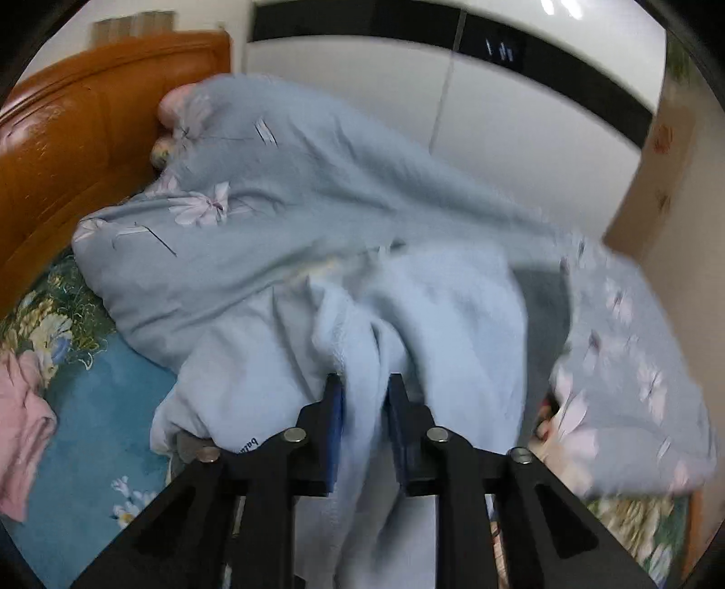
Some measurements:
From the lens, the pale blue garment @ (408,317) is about 14.1 cm away.
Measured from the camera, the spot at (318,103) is 56.6 cm away.
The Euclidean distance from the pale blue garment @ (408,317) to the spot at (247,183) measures 56.8 cm.
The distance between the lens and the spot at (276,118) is 51.8 cm.
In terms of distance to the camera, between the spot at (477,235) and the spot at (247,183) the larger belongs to the spot at (477,235).
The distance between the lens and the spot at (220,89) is 54.0 cm.
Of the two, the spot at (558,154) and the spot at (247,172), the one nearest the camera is the spot at (247,172).
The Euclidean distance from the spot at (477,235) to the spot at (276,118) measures 57.5 cm.
